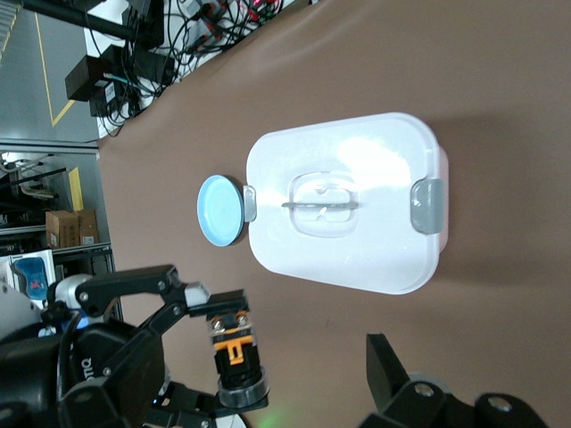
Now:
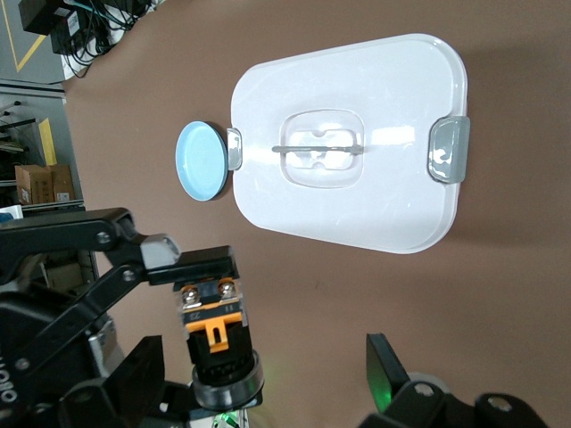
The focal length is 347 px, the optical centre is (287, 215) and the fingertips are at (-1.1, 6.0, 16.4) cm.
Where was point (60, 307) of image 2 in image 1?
[129, 333]
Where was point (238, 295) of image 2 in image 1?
[249, 324]
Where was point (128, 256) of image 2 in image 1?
[176, 297]
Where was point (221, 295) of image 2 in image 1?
[238, 324]
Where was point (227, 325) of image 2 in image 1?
[242, 345]
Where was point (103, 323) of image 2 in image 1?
[157, 344]
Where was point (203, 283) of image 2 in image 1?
[226, 315]
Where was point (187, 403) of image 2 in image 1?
[214, 405]
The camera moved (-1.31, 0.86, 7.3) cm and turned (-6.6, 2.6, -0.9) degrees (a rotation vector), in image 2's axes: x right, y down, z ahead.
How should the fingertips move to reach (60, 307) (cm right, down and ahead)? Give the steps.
Match in image 1: (129, 333)
Lens distortion: small
Corrected for the turn = (129, 333) rotated by (6.6, -2.6, 0.9) degrees = (113, 289)
Disparity in x = 113 - 60 = 53 px
Pixels from centre = 113 - 287 = -174 px
Depth = (focal length * move right - pixels from centre * move ahead) / disparity = (347 * (-1.31) - (-174) * 7.3) / 53 = (-454.57 - (-1270.2)) / 53 = 815.63 / 53 = 15.4 cm
Right of the camera = (x - centre x) * depth / focal length = (60 - 287) * 15.4 / 347 = -10.1 cm
Down from the camera = (y - centre y) * depth / focal length = (307 - 215) * 15.4 / 347 = 4.1 cm
From the fingertips = (right, down, depth) - fingertips = (-10.1, 4.1, 15.4) - (-1.1, 6.0, 16.4) = (-9.0, -1.9, -1.0) cm
Between the fingers? no
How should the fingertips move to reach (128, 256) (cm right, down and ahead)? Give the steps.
Match in image 1: (176, 297)
Lens distortion: small
Corrected for the turn = (176, 297) rotated by (6.6, -2.6, 0.9) degrees = (160, 255)
Disparity in x = 160 - 128 = 32 px
Pixels from centre = 160 - 287 = -127 px
Depth = (focal length * move right - pixels from centre * move ahead) / disparity = (347 * (-1.31) - (-127) * 7.3) / 32 = (-454.57 - (-927.1)) / 32 = 472.53 / 32 = 14.8 cm
Right of the camera = (x - centre x) * depth / focal length = (128 - 287) * 14.8 / 347 = -6.8 cm
Down from the camera = (y - centre y) * depth / focal length = (256 - 215) * 14.8 / 347 = 1.7 cm
From the fingertips = (right, down, depth) - fingertips = (-6.8, 1.7, 14.8) - (-1.1, 6.0, 16.4) = (-5.7, -4.3, -1.6) cm
Between the fingers? no
